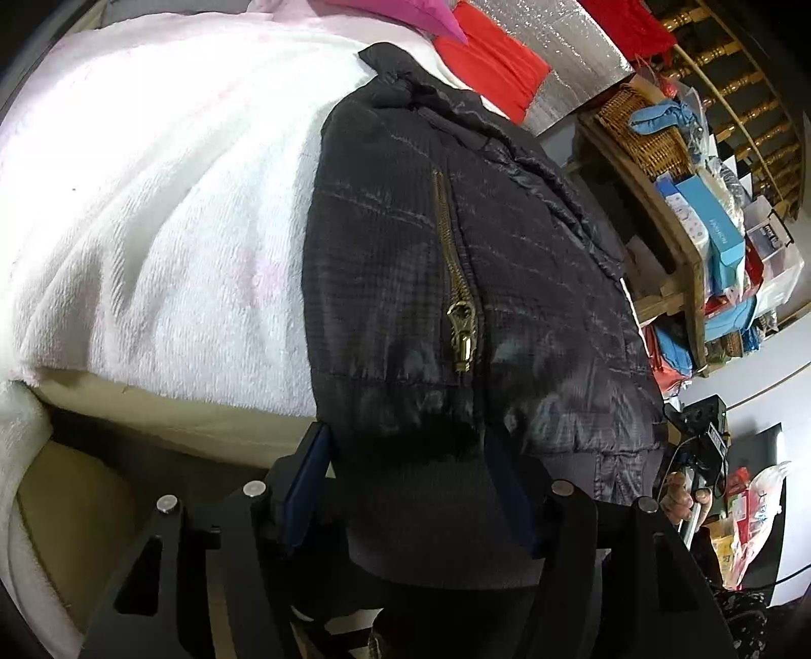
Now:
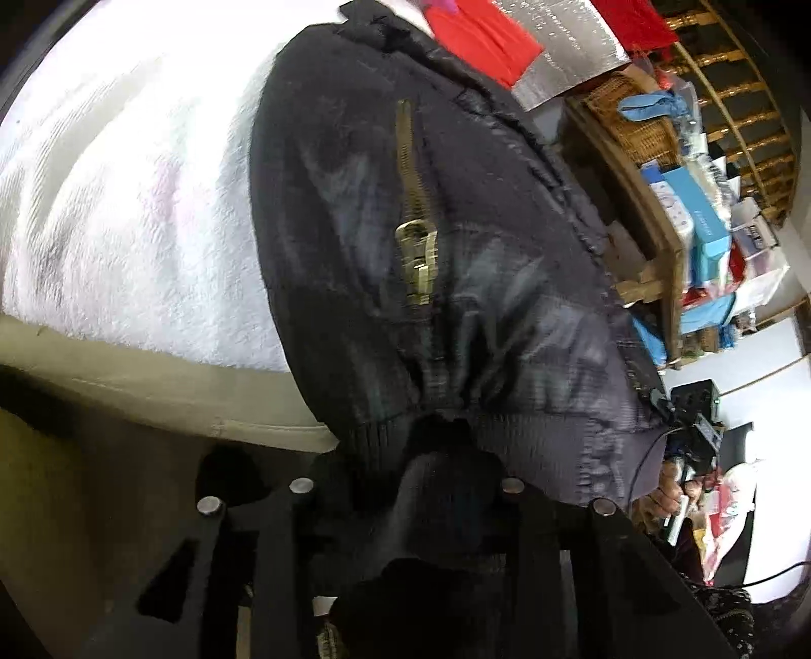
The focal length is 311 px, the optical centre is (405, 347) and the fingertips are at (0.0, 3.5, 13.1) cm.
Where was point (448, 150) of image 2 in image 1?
[478, 219]
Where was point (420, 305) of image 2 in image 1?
[465, 372]
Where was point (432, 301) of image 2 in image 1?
[472, 369]
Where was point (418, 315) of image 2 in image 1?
[463, 380]
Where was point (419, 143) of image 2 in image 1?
[455, 219]
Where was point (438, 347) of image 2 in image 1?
[479, 406]
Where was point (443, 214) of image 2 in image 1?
[478, 296]
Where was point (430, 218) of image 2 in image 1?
[470, 300]
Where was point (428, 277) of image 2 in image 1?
[470, 348]
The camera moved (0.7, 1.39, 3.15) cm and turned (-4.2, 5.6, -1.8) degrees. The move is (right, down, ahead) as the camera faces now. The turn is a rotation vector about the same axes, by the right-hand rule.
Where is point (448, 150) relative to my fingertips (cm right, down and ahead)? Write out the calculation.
Match in image 1: (478, 219)
Lens distortion: too large to triangulate
Depth ≈ 14.7 cm
Right of the camera ≈ 2.4 cm
Down from the camera ≈ -11.0 cm
From the fingertips = (right, down, depth) − fingertips = (2.4, -11.0, 14.7) − (0.0, 3.5, 13.1) = (2.4, -14.5, 1.6) cm
Between the fingers? no
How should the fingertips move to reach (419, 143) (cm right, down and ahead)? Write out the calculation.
Match in image 1: (455, 219)
Lens distortion: too large to triangulate
Depth ≈ 13.1 cm
Right of the camera ≈ 0.7 cm
Down from the camera ≈ -10.2 cm
From the fingertips = (right, down, depth) − fingertips = (0.7, -10.2, 13.1) − (0.0, 3.5, 13.1) = (0.7, -13.7, 0.0) cm
Between the fingers? no
